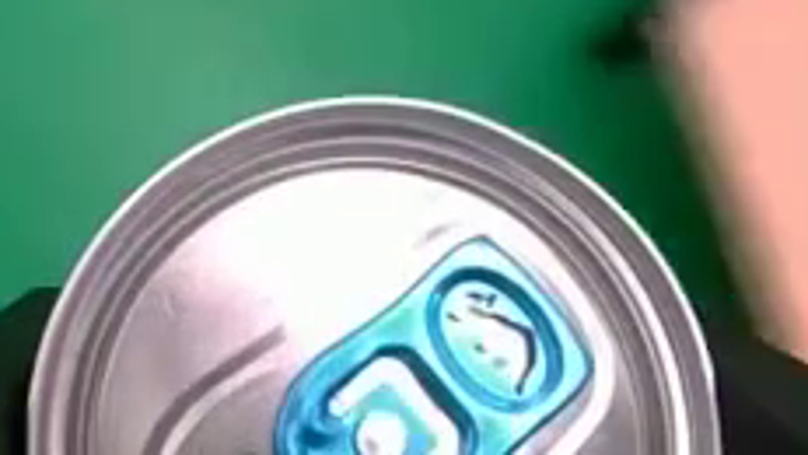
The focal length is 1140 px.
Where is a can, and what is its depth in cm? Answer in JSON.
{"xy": [376, 421], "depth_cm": 7.9}
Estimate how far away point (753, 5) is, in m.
0.271
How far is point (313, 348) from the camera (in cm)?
8.2
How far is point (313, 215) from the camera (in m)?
0.086
